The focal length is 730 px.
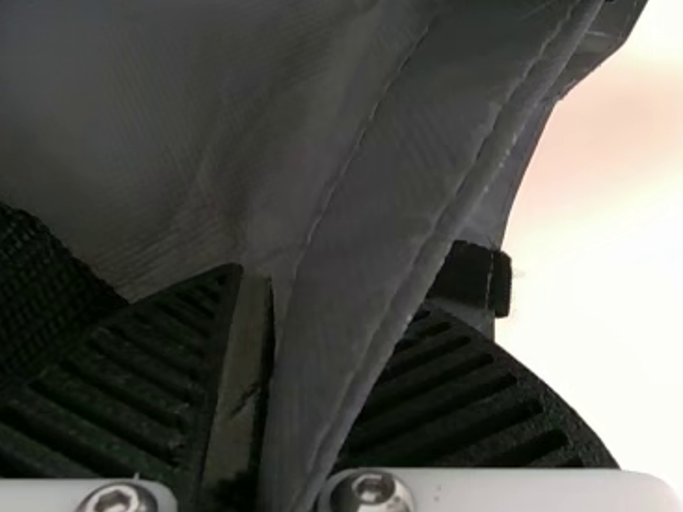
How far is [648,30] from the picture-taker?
469 millimetres

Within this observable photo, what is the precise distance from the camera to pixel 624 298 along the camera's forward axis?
1.342 feet

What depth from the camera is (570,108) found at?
428 mm

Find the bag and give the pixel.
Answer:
(468, 49)

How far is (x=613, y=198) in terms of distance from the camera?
424 millimetres

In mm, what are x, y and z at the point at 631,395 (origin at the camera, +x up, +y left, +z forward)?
(-75, -157, 396)

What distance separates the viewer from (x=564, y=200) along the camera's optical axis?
0.41 metres

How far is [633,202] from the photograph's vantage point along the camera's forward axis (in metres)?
0.43

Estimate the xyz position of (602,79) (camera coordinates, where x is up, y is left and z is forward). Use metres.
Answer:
(0.109, -0.161, 0.443)

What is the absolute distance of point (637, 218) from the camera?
42.7 cm

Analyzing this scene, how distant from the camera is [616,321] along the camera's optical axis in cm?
40.4
